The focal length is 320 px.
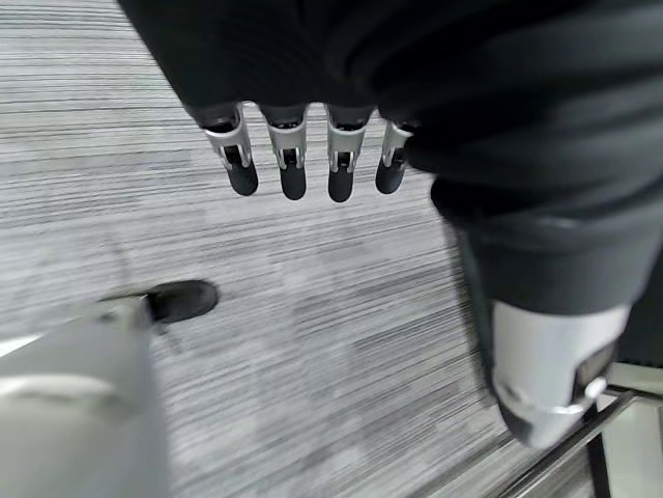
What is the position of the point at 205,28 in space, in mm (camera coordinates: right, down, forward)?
(-25, -45, 61)

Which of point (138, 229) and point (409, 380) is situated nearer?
point (138, 229)

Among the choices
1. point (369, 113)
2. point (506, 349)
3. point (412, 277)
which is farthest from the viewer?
point (412, 277)

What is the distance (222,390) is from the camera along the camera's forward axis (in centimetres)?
57.7

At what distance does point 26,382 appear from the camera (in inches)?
7.82

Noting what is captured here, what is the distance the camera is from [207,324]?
575 millimetres

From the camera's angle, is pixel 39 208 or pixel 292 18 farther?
pixel 39 208

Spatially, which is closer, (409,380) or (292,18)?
(292,18)

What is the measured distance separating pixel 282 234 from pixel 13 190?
412 mm

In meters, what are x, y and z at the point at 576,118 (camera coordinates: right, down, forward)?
(0.034, -0.021, 0.046)

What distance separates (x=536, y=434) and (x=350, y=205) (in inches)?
25.67

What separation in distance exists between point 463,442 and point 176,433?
0.649 meters

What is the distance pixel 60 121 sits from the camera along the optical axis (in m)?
0.511

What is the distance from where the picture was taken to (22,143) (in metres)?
0.489

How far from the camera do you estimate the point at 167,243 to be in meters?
0.559

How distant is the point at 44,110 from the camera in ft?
1.652

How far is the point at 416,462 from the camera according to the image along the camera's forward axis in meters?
0.735

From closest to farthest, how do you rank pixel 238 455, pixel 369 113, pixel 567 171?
1. pixel 567 171
2. pixel 369 113
3. pixel 238 455

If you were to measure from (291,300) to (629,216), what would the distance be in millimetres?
611

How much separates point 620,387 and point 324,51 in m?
1.157

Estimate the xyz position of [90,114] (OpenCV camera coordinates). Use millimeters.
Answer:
(-405, -250, 528)

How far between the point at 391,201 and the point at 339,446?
545 mm

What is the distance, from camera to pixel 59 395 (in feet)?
0.650
